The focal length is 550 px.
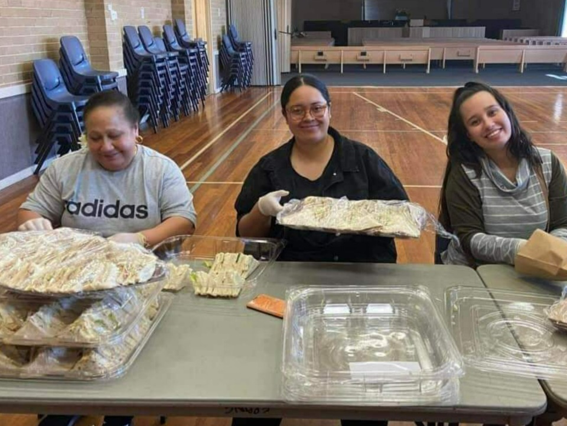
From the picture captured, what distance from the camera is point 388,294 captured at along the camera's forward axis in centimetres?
134

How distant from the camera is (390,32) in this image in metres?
16.8

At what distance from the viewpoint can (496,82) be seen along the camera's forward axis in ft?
36.4

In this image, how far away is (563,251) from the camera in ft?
4.40

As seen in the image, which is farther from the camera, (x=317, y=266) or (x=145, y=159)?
(x=145, y=159)

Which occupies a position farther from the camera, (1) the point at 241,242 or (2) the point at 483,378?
(1) the point at 241,242

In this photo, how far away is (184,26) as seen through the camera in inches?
349

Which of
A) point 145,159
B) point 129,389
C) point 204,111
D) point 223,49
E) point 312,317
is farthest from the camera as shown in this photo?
point 223,49

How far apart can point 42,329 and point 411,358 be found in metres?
0.73

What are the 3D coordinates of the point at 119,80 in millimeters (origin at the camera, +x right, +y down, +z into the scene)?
(-1892, -1524, 6387)

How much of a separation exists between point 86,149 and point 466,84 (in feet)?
4.39

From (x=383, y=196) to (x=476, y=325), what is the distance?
686 mm

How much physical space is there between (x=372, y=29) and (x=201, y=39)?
8.77 m

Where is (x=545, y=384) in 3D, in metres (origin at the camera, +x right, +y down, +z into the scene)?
(0.48, 0.32, 1.02)

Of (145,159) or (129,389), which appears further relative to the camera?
(145,159)

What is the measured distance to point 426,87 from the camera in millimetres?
10602

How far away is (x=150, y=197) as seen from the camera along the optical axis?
6.10 feet

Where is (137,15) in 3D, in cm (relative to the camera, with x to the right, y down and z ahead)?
(-192, -259, 727)

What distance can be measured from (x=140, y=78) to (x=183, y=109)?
1.62 metres

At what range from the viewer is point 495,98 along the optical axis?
6.00ft

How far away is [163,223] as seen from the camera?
183cm

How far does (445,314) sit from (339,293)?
0.25 m

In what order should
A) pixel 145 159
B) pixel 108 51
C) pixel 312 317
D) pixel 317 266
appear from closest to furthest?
pixel 312 317
pixel 317 266
pixel 145 159
pixel 108 51
